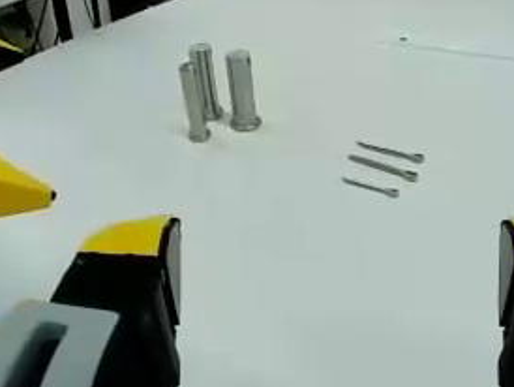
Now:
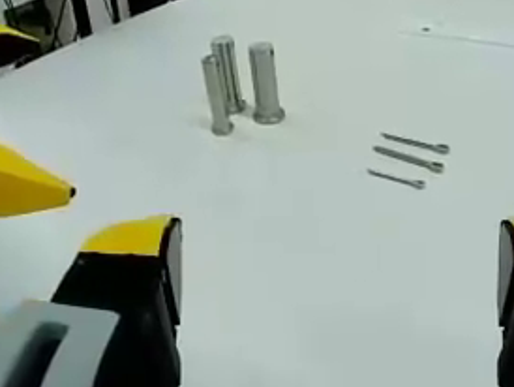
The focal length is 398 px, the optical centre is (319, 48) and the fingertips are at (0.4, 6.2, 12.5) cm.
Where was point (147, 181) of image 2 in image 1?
[125, 185]
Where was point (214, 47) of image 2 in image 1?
[192, 55]
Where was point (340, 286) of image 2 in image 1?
[317, 292]
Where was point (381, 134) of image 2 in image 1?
[358, 143]
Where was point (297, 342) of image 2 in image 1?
[279, 347]
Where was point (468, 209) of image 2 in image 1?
[446, 217]
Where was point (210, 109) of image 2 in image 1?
[187, 116]
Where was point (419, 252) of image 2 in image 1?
[395, 259]
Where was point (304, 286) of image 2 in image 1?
[282, 291]
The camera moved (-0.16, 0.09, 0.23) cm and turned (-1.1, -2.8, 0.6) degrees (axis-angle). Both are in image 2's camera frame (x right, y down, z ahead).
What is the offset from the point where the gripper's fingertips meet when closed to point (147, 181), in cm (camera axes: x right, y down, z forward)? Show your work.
Match in image 1: (125, 185)
Lens distortion: too large to triangulate
Estimated depth ≈ 24.7 cm
Right of the camera ≈ -12.0 cm
Down from the camera ≈ 9.2 cm
From the fingertips = (right, down, depth) - fingertips = (-12.0, 9.2, 24.7) - (0.4, 6.2, 12.5) = (-12.4, 3.0, 12.2) cm
Between the fingers? no
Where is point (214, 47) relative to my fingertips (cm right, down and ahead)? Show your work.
Match in image 1: (192, 55)
Lens distortion: small
Corrected for the turn = (192, 55) rotated by (1.1, 2.8, -0.6) degrees = (213, 49)
Disparity in y = 49 - 47 = 2 px, too small to triangulate
Estimated depth ≈ 31.6 cm
Right of the camera ≈ -8.5 cm
Down from the camera ≈ 0.0 cm
From the fingertips = (right, down, depth) - fingertips = (-8.5, 0.0, 31.6) - (0.4, 6.2, 12.5) = (-8.9, -6.2, 19.1) cm
Between the fingers? no
